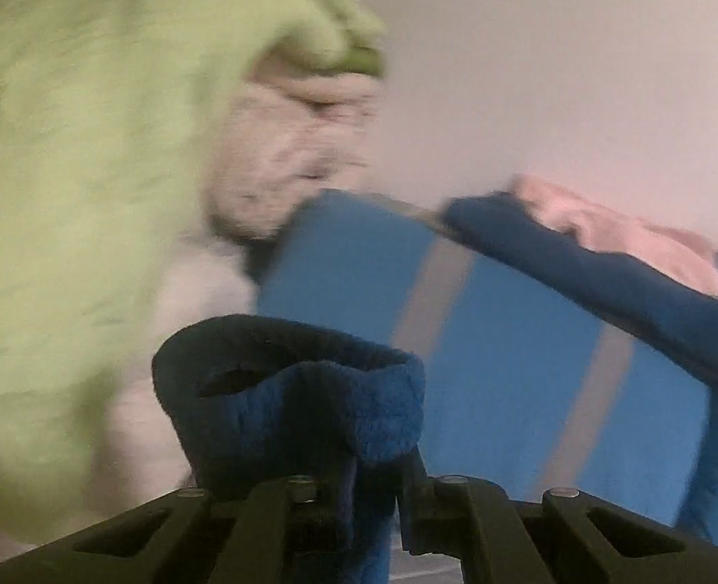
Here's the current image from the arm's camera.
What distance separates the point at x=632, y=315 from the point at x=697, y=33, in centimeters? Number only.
57.9
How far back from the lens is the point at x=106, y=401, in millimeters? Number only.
273
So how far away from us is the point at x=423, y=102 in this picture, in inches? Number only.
32.6
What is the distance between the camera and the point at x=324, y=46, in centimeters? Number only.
52.9
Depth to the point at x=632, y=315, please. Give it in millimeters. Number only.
495
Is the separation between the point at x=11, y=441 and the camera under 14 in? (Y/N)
Y
